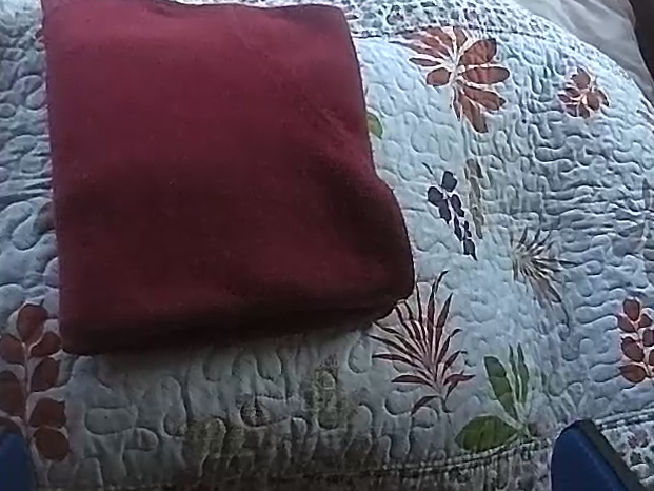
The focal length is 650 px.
Q: teleop here, will the dark red garment near (214, 161) fit between the pads at 54 cm open? Answer yes or no.
A: Yes.
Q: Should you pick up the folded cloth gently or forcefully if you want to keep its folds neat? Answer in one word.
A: Gently
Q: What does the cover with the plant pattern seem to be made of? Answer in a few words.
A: Quilted fabric
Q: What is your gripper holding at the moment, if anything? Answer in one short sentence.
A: My gripper isn't holding anything.
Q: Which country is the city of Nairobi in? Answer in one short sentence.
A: Nairobi is in Kenya.
